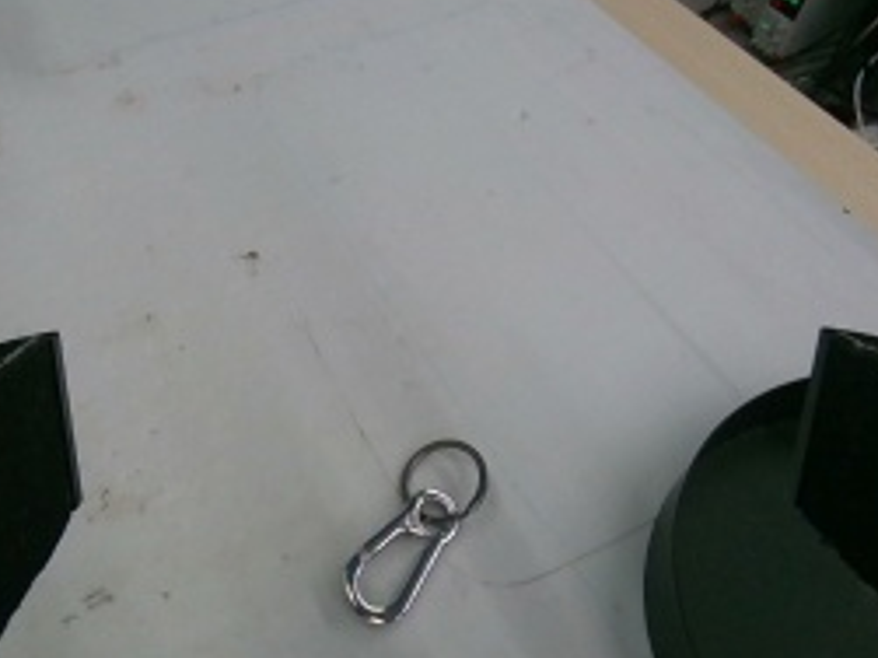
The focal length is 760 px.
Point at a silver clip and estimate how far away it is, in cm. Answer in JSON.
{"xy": [425, 526], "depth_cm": 24.3}
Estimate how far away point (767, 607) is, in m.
0.231
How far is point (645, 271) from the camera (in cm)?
31.3
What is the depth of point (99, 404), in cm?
27.6
